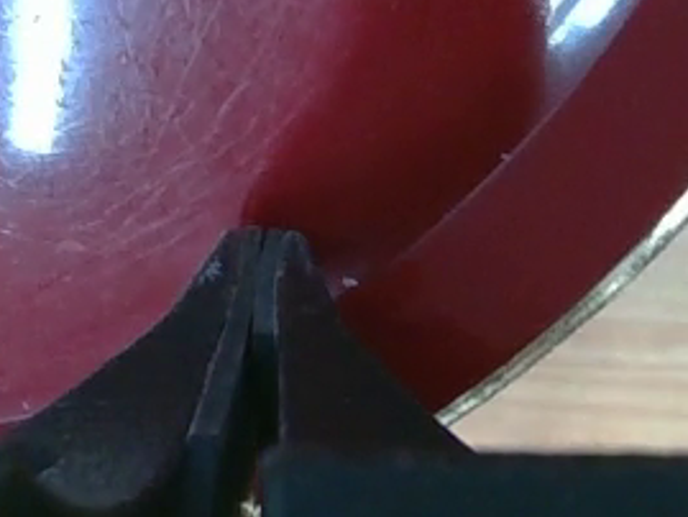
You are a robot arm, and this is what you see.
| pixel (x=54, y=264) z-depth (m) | 0.155 |
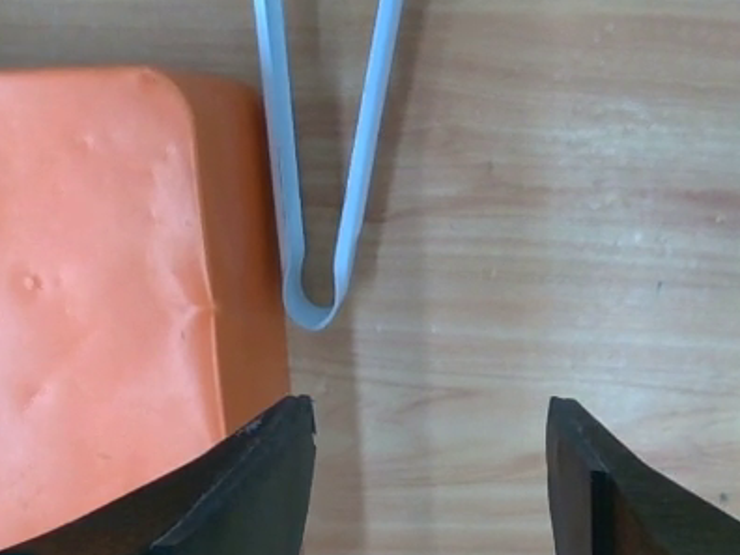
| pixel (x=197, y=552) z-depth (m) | 0.085 |
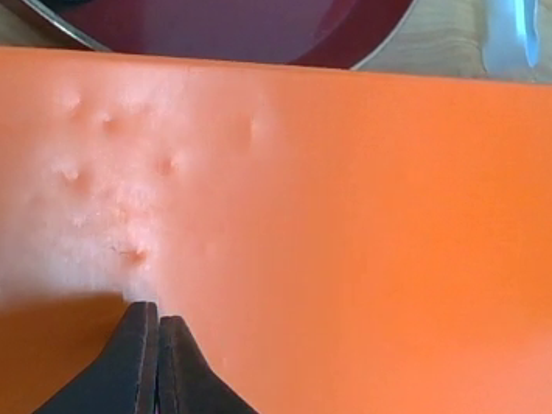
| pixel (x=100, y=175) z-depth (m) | 0.138 |
